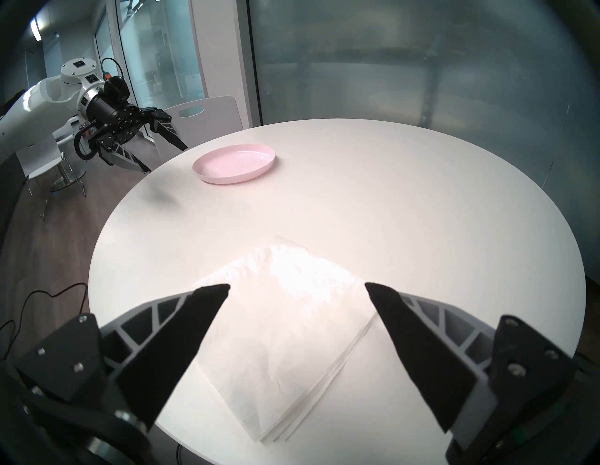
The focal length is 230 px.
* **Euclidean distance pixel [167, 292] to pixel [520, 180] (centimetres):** 68.8
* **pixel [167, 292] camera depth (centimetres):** 25.4
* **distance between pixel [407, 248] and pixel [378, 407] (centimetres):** 19.0
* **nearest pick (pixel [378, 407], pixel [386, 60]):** pixel [378, 407]
